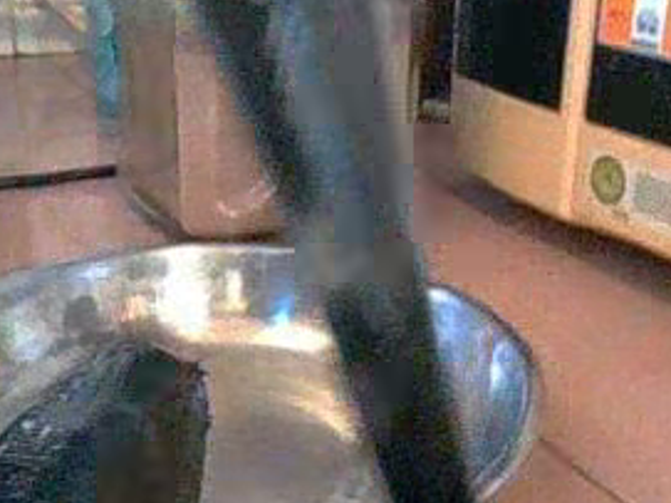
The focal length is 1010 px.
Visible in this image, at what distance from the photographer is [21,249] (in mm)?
434

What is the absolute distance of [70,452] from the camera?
7.5cm

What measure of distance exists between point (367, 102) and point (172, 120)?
343 mm

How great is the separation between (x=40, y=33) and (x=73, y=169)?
340mm

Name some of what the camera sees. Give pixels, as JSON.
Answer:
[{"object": "round steel bowl", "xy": [219, 372]}]

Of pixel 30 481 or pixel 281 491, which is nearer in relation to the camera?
pixel 30 481

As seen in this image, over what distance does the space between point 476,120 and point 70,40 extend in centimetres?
47.5

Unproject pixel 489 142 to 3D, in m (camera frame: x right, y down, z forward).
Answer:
(0.072, -0.050, 0.458)

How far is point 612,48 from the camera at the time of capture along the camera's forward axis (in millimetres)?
382

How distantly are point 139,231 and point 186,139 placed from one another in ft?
0.216

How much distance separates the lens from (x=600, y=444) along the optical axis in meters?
0.293

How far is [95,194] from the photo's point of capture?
50.1cm

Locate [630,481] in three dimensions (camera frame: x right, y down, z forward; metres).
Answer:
(0.085, 0.066, 0.276)

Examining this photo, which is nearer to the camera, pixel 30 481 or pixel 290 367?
pixel 30 481

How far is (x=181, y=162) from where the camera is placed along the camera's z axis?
413mm

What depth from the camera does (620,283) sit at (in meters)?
0.405

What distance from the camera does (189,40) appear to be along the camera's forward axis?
0.397m

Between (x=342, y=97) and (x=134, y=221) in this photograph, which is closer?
(x=342, y=97)
